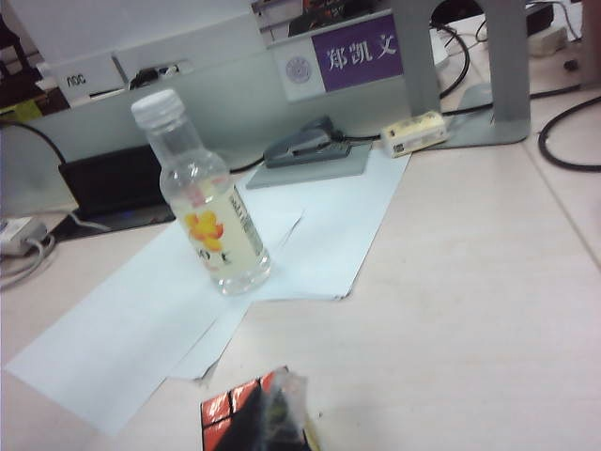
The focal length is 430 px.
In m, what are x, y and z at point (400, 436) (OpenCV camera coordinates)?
(0.059, 0.132, 0.268)

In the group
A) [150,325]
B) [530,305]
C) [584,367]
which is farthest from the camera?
[150,325]

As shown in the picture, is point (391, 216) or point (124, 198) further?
point (124, 198)

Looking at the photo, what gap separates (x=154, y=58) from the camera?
79.6cm

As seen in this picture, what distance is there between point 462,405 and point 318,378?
0.10 m

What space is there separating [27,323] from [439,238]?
18.92 inches

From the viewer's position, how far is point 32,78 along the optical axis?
100.7 centimetres

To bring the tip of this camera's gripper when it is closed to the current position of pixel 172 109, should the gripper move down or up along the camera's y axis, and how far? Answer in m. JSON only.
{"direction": "up", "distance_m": 0.131}

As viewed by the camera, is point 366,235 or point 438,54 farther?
point 438,54

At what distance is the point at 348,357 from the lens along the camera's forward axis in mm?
328

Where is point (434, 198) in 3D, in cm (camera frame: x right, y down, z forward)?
(14.1, -2.8, 47.0)

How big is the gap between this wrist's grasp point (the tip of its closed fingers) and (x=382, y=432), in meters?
0.21

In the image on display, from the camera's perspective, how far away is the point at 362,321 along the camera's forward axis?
1.161ft

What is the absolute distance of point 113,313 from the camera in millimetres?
474

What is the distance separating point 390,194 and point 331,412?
0.28 metres

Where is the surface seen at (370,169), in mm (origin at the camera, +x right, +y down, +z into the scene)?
(86, -73, 570)

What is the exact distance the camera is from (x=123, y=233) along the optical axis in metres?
0.64

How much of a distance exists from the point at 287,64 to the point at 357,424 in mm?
488

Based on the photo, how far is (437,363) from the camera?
0.30m

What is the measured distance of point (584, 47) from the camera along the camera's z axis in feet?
1.82

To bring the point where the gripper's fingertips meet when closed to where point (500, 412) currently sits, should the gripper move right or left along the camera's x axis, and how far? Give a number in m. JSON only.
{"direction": "right", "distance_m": 0.127}

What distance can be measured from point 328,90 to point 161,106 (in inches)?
12.88

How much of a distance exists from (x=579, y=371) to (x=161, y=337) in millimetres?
344

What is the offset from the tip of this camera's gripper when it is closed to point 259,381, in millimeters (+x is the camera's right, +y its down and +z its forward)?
(-19, 59, 165)

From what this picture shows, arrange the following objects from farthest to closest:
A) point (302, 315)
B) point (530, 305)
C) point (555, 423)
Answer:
point (302, 315)
point (530, 305)
point (555, 423)

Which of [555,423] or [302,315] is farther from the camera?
[302,315]

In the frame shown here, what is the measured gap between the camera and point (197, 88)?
0.66 metres
